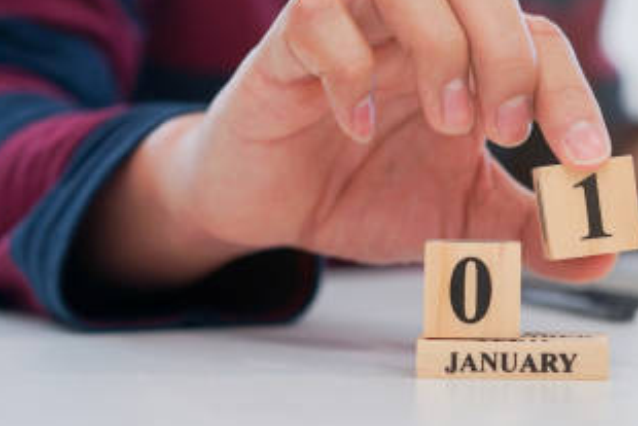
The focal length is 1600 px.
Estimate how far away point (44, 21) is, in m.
0.704
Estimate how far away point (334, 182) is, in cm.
55.2
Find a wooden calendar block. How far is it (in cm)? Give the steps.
Location: (515, 357)
Opposite edges: (416, 359), (608, 357)
Size in pixels = √((608 - 416)² + (359 - 357)²) = 192 px
Physical size ≈ 5.7 cm
Depth = focal length × physical size / size in pixels = 1600 × 5.7 / 192 = 47.5 cm
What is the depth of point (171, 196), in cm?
56.3
